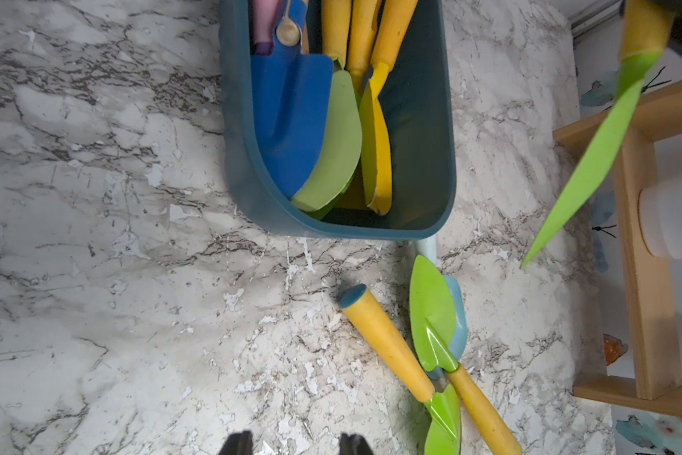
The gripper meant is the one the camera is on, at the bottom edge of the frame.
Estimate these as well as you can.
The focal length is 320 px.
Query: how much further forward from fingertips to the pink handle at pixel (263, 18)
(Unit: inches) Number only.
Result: 7.2
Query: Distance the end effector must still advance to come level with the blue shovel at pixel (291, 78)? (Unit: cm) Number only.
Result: 16.2
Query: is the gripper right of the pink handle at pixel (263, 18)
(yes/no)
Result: yes
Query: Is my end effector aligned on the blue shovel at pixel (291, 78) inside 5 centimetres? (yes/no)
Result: no
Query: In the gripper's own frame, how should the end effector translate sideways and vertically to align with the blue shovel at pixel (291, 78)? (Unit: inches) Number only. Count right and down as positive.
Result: -0.1, -3.8
